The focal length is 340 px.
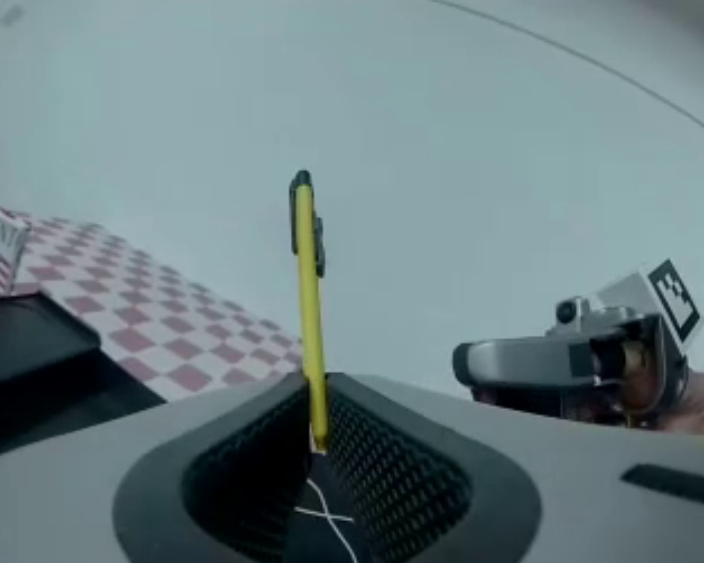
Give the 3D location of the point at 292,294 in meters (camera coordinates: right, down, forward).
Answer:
(-0.195, 0.047, 1.120)

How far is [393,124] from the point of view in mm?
1060

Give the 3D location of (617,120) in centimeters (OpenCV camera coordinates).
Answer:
(101.0, -53.9, 100.6)

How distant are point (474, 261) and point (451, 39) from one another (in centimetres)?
81.2

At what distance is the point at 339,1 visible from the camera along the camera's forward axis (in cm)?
103.4

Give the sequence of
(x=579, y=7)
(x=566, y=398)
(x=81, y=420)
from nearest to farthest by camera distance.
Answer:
(x=566, y=398), (x=81, y=420), (x=579, y=7)

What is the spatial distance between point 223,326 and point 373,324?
1.527 feet

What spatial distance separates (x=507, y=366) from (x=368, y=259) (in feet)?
3.002

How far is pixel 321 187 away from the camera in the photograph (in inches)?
42.84

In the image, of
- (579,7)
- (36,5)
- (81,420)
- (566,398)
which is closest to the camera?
(566,398)

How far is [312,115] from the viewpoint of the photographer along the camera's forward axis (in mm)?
1074

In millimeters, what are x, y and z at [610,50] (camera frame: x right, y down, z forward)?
(1063, -836, 974)

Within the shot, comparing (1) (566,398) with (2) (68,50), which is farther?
(2) (68,50)

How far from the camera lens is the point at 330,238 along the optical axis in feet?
3.601

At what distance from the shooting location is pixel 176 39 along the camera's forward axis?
1081mm

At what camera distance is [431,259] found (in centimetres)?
108.3

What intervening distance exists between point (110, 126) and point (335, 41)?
3.350ft

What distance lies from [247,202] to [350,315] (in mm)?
517

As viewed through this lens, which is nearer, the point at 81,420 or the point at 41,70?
the point at 81,420

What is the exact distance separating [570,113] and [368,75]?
0.750 m

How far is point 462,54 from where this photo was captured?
1.026 metres

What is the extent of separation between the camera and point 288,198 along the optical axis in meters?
1.098

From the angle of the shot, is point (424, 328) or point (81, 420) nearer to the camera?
point (81, 420)
